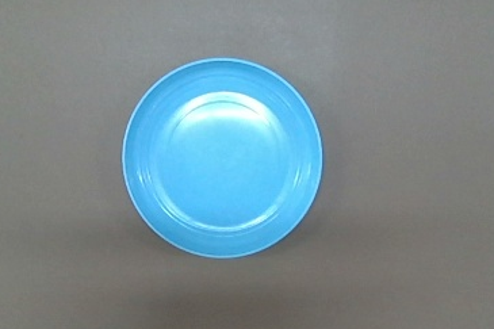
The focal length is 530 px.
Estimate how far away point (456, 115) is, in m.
0.534
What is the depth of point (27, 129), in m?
0.534
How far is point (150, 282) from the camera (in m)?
0.561
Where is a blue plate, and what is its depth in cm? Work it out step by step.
Location: (221, 141)
Endpoints: (222, 58), (222, 257)
Size in the image = 257 − 58 = 199 px
Real size ≈ 19.6 cm
Distance from the camera = focal length × real size ÷ size in the image = 530 × 19.6 ÷ 199 = 52.2 cm
